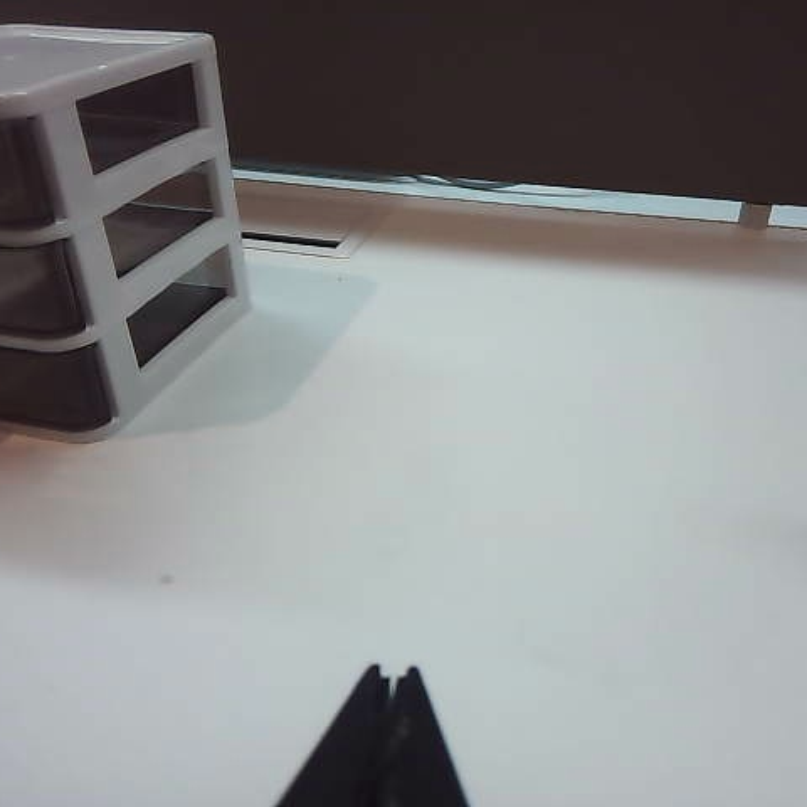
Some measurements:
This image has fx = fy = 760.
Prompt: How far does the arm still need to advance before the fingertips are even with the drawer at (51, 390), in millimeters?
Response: around 239 millimeters

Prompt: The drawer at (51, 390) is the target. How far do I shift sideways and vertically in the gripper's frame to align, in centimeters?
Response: left: 18.8 centimeters, then down: 10.0 centimeters

